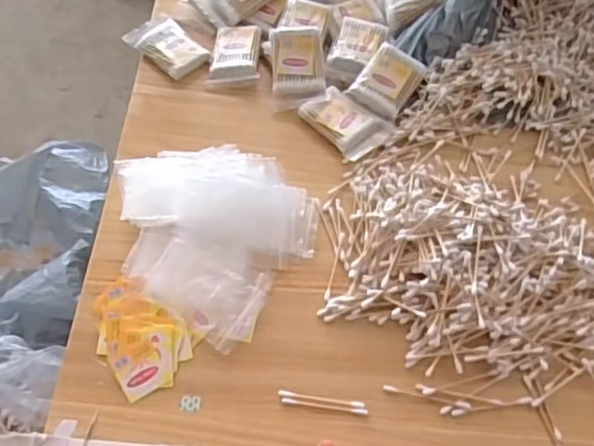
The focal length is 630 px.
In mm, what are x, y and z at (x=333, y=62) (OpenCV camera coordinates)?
(39, -173, 681)

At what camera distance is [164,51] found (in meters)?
0.687

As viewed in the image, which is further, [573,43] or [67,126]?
[67,126]

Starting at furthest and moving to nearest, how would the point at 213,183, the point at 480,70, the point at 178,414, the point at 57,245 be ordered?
1. the point at 57,245
2. the point at 480,70
3. the point at 213,183
4. the point at 178,414

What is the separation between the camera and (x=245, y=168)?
23.65 inches

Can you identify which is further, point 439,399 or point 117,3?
point 117,3

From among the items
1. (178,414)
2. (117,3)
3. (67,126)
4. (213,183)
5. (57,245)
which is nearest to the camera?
(178,414)

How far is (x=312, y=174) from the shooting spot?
0.640m

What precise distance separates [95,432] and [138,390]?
0.147 ft

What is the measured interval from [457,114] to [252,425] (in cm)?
36.9

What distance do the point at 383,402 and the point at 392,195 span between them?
0.610ft

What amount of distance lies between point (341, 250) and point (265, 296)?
0.279ft

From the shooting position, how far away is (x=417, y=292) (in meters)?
0.532

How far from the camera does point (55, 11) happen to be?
4.896 feet

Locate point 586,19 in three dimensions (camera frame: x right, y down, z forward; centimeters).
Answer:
(32.1, -22.5, 71.6)

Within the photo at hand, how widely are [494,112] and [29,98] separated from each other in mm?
1024

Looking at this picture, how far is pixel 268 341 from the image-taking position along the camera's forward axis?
53.3cm

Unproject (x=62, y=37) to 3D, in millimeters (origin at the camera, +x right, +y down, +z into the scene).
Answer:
(-545, -430, 1440)

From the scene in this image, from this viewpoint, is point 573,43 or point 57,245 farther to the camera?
point 57,245

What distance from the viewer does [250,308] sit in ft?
1.763

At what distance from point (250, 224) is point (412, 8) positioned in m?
0.317

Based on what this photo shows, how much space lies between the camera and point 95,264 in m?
0.560

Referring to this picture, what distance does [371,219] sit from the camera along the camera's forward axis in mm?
577
